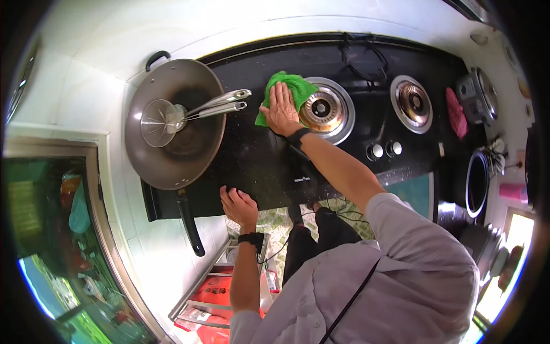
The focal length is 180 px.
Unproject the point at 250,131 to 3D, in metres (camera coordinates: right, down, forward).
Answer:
(-0.076, -0.126, 0.543)

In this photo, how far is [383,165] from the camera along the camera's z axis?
51.1 cm

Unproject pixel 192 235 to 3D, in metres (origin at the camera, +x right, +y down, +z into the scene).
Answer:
(-0.216, 0.167, 0.404)

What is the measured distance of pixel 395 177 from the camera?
51.5 cm

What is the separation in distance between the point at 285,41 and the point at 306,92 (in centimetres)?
24.1

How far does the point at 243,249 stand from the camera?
45.4 cm

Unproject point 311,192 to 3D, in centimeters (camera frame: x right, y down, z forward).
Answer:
(11.4, 6.5, 53.6)

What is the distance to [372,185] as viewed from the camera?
0.299 m

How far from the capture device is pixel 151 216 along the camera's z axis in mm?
557

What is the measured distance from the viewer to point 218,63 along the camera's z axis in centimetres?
53.6

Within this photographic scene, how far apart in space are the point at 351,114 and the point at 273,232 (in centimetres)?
110.4

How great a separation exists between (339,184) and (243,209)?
295mm

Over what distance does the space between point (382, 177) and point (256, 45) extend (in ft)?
2.098

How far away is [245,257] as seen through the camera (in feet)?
1.410

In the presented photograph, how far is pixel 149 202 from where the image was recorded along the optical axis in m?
0.559

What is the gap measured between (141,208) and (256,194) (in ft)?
1.503

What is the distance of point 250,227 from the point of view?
50.9 cm

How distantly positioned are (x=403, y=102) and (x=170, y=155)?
818mm

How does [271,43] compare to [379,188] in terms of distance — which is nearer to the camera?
[379,188]
